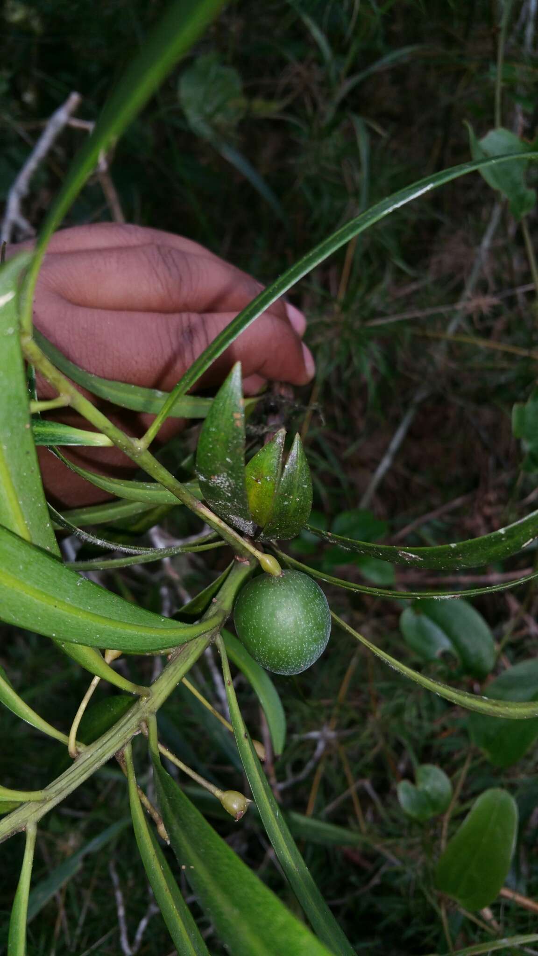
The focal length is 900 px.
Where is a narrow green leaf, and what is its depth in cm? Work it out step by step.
Location: (401, 593)
Edges: (279, 558), (537, 576)
Apparent size = sqrt((537 - 279)^2 + (576 - 558)^2) = 259 px
Actual size ≈ 6.1 cm
Distance = focal length * actual size / apparent size = 900 * 6.1 / 259 = 21.2 cm
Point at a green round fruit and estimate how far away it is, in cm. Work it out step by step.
Location: (283, 622)
Edges: (267, 574), (300, 673)
Apparent size = sqrt((300 - 267)^2 + (673 - 574)^2) = 104 px
Actual size ≈ 2.4 cm
Distance = focal length * actual size / apparent size = 900 * 2.4 / 104 = 20.8 cm
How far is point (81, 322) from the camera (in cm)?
26.2
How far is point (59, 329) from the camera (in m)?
0.258
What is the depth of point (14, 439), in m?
0.169
